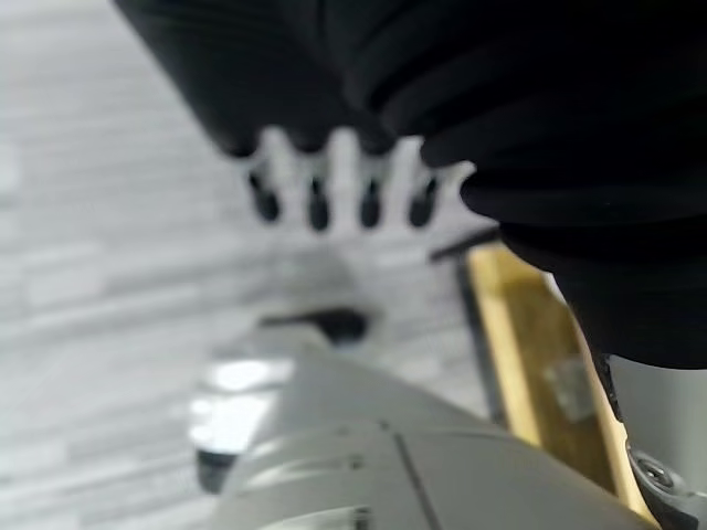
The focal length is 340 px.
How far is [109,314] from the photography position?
49.8 centimetres

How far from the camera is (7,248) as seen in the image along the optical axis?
48.6 centimetres

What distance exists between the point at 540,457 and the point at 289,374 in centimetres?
15.5

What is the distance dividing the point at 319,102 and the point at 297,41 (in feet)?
0.07

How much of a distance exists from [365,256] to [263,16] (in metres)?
0.50

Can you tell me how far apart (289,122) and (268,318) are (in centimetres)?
45.8

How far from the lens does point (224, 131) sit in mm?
99

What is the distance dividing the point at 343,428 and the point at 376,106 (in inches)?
4.39

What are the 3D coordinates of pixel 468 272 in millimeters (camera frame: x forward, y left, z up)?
(595, -185, 22)

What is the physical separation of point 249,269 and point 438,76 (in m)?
0.51

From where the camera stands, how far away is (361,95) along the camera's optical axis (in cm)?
7.7

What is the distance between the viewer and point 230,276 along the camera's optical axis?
530 millimetres

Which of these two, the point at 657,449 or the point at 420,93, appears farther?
the point at 657,449

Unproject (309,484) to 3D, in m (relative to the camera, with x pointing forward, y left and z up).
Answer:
(0.106, 0.016, -0.061)

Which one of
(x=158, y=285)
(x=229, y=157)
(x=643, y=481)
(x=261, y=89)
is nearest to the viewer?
(x=261, y=89)

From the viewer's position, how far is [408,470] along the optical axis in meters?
0.11

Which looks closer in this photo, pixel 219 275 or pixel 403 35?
pixel 403 35

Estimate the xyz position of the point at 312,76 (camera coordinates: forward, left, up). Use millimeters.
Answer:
(83, 12, 50)

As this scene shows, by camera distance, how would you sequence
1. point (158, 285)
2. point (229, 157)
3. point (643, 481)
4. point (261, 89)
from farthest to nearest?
point (158, 285)
point (643, 481)
point (229, 157)
point (261, 89)

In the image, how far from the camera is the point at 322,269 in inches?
21.81

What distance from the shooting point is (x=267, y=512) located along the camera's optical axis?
0.10 m

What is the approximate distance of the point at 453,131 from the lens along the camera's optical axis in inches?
2.83

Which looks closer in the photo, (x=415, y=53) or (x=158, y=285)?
(x=415, y=53)
